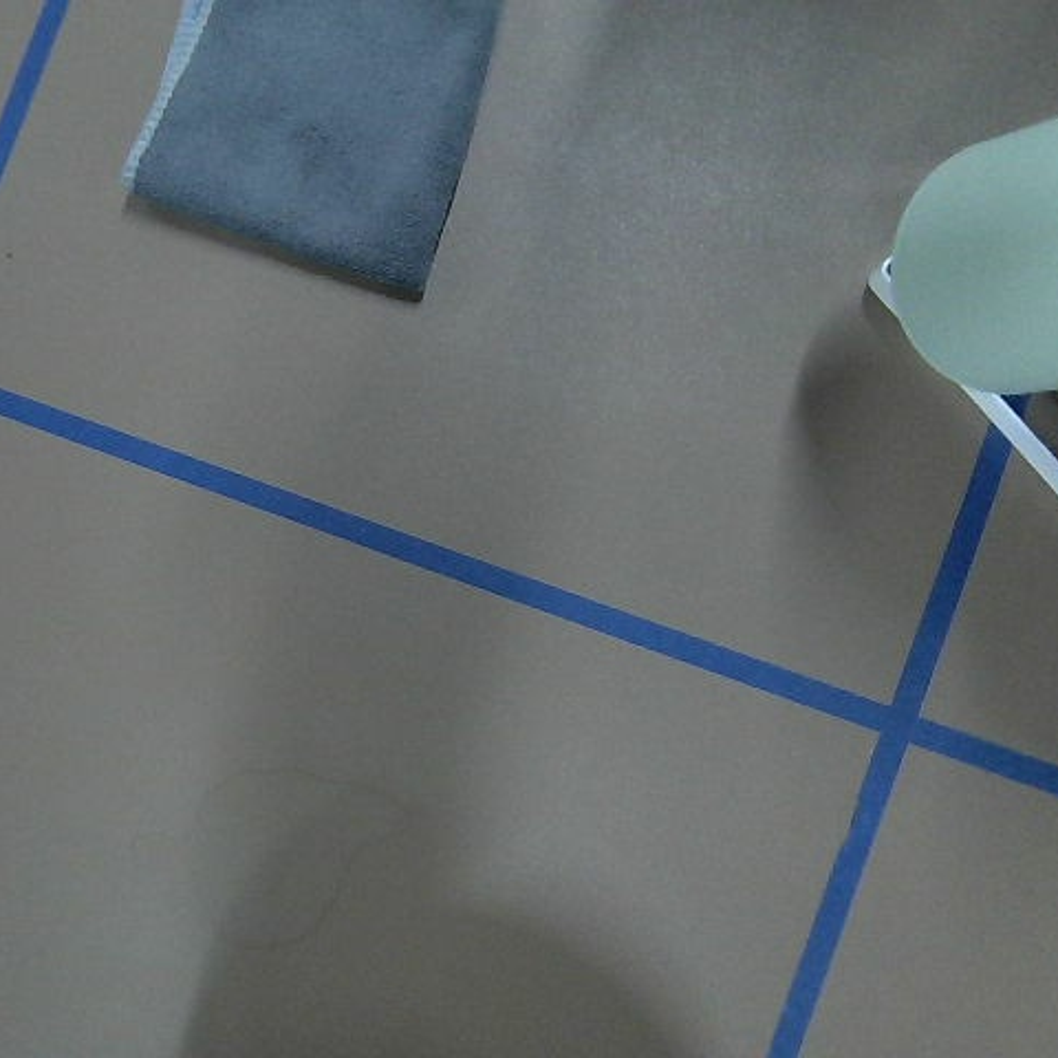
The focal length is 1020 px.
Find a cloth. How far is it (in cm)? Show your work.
Position in the image: (307, 135)
Opposite edges: (168, 58), (465, 154)
Apparent span = √((465 - 168)² + (154 - 58)²) = 312 px
Actual span ≈ 12.3 cm
Distance from the camera = focal length × actual span / apparent span = 1020 × 12.3 / 312 = 40.2 cm
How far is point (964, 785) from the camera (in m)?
0.36
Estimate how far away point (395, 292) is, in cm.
39.1
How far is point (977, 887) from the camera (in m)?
0.36
